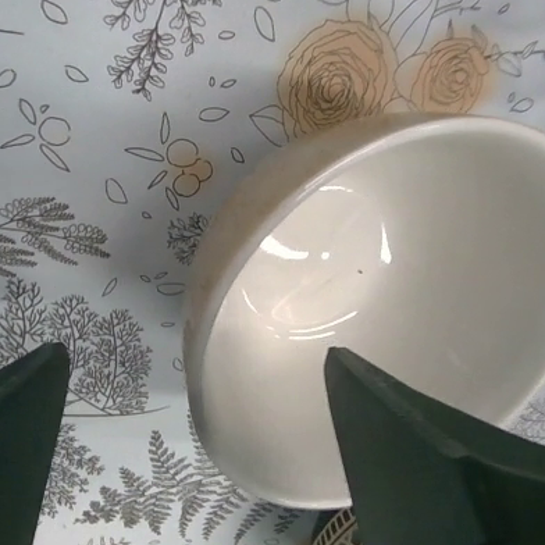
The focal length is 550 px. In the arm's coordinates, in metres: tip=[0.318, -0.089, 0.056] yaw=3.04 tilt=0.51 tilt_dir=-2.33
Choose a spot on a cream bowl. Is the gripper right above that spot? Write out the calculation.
Cream bowl: at (426, 243)
Going straight down, the gripper lands at: (159, 294)
Error right in the picture ~ 0.084 m
Error up in the picture ~ 0.016 m
Picture right, in the arm's axes = (cos(yaw), sin(yaw)) = (cos(3.04), sin(3.04)) = (-0.995, 0.101)
Picture up, in the arm's axes = (-sin(yaw), cos(yaw)) = (-0.101, -0.995)
Move = error right * picture right + error up * picture up = 0.084 * (-0.995, 0.101) + 0.016 * (-0.101, -0.995) = (-0.085, -0.007) m
Target = tip + move = (0.318, -0.089) + (-0.085, -0.007) = (0.233, -0.096) m
Distance to move = sqrt((-0.085)**2 + (-0.007)**2) = 0.085 m
Lined up (within 0.02 m)? 0.085 >= 0.02, so no
